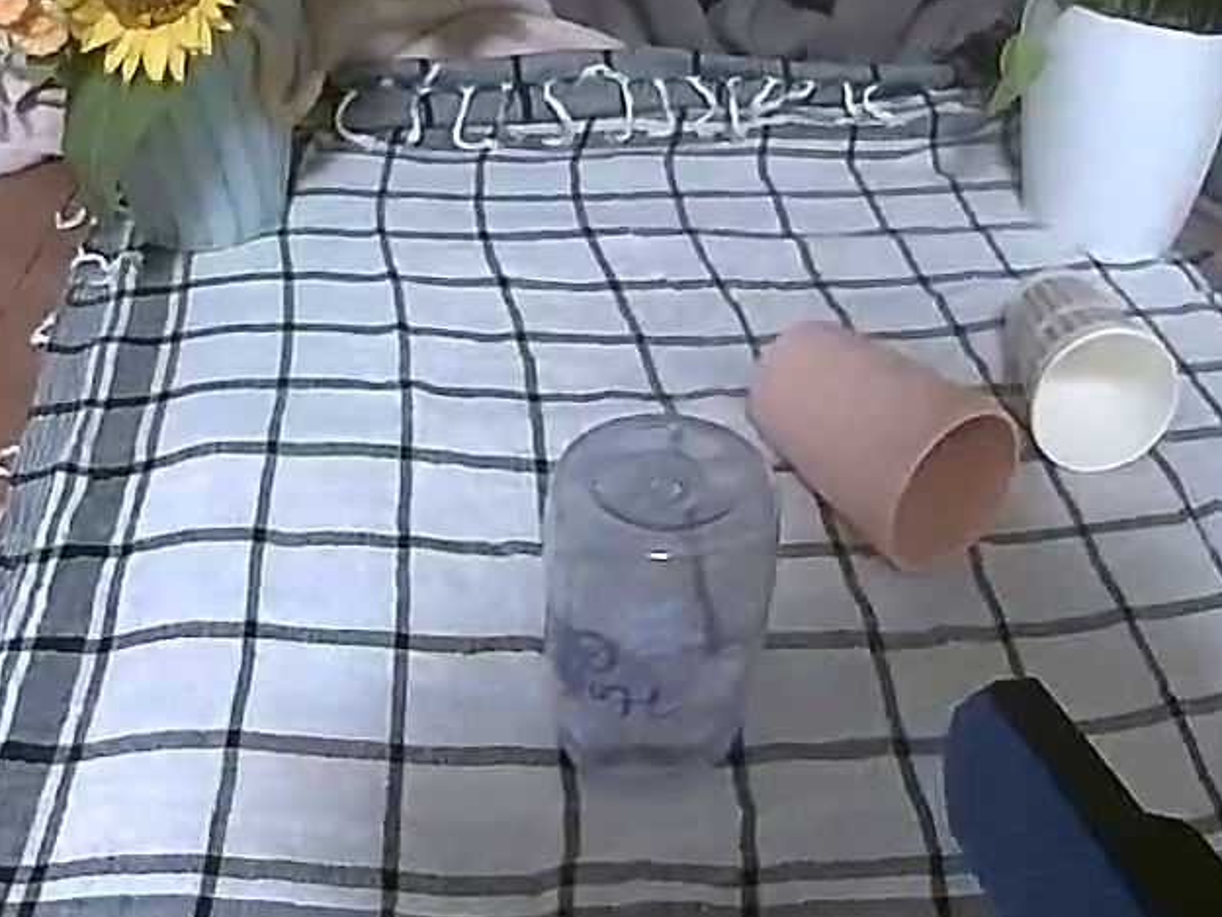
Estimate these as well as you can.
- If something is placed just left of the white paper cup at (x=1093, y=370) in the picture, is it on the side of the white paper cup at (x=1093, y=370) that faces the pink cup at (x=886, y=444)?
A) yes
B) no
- A
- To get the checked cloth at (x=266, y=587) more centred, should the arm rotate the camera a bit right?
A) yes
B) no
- B
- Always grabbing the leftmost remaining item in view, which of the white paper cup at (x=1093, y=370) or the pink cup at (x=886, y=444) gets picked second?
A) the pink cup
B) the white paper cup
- B
